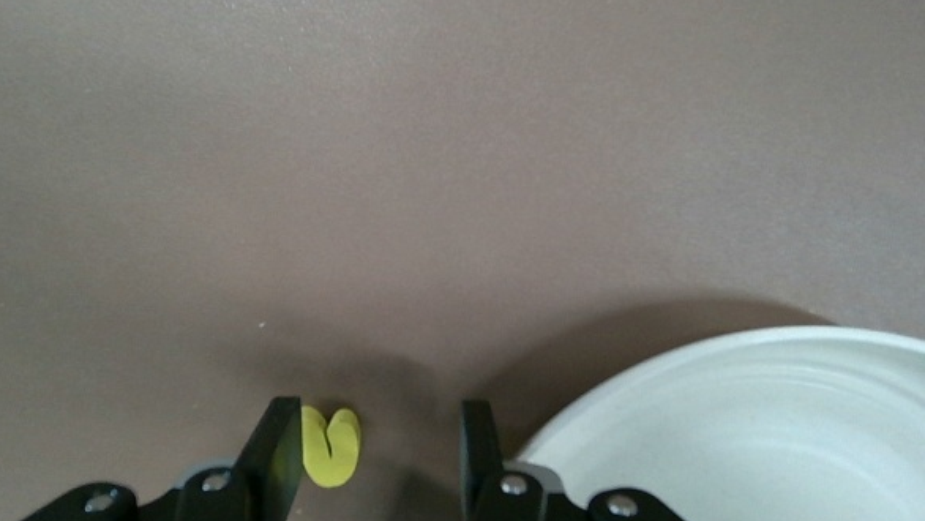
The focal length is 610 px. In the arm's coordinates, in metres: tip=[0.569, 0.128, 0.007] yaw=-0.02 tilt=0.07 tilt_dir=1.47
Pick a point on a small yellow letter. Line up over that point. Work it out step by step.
Small yellow letter: pixel (329, 446)
Spot straight below the gripper: (385, 418)
Offset right in the picture ~ -0.016 m
Offset up in the picture ~ -0.006 m
Picture right, in the arm's axes = (cos(yaw), sin(yaw)) = (cos(-0.02), sin(-0.02)) = (1.000, -0.020)
Picture up, in the arm's axes = (-sin(yaw), cos(yaw)) = (0.020, 1.000)
Move = offset right * picture right + offset up * picture up = -0.016 * (1.000, -0.020) + (-0.006) * (0.020, 1.000) = (-0.016, -0.006) m
Target = tip + move = (0.569, 0.128) + (-0.016, -0.006) = (0.553, 0.122) m
Distance to move = sqrt((-0.016)**2 + (-0.006)**2) = 0.017 m
Lined up before the move (within 0.02 m)? 0.017 < 0.02, so yes
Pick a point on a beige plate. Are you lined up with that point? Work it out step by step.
Beige plate: pixel (736, 450)
Spot straight below the gripper: (385, 418)
Offset right in the picture ~ 0.100 m
Offset up in the picture ~ -0.010 m
Picture right, in the arm's axes = (cos(yaw), sin(yaw)) = (cos(-0.02), sin(-0.02)) = (1.000, -0.020)
Picture up, in the arm's axes = (-sin(yaw), cos(yaw)) = (0.020, 1.000)
Move = offset right * picture right + offset up * picture up = 0.100 * (1.000, -0.020) + (-0.010) * (0.020, 1.000) = (0.100, -0.012) m
Target = tip + move = (0.569, 0.128) + (0.100, -0.012) = (0.669, 0.116) m
Distance to move = sqrt(0.100**2 + (-0.012)**2) = 0.101 m
Lined up (within 0.02 m)? 0.101 >= 0.02, so no
